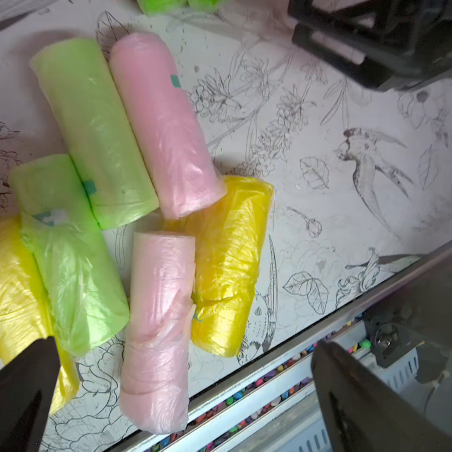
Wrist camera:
Along the tool's up/down axis, how far is the green roll at (69,65) from the gripper's pointing line? A rough figure will do.

Up: 8 centimeters.

the yellow roll at (227,228) less than 20 centimeters from the end effector fingertips

Yes.

From the wrist camera view, how far is the pink roll at (188,185) from the fingertips? A rough figure will do.

15 centimeters.

